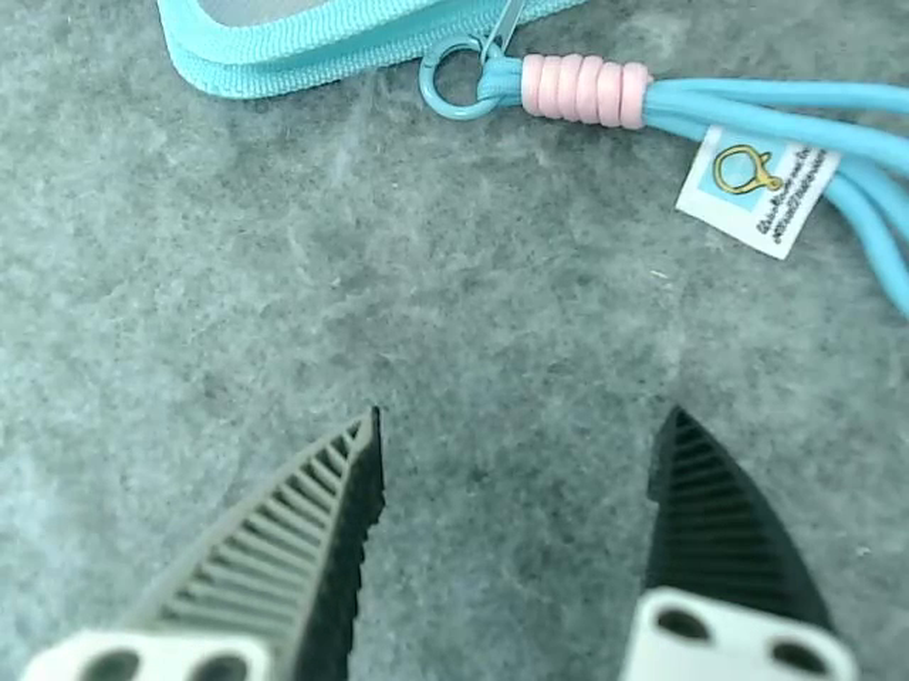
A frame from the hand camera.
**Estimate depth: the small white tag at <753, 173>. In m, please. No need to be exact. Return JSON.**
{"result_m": 0.15}

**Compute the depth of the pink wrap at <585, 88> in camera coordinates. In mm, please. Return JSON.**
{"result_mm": 147}

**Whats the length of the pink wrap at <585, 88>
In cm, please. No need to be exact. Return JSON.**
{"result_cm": 3}

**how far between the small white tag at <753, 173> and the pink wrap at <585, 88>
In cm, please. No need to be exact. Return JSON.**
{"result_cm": 4}

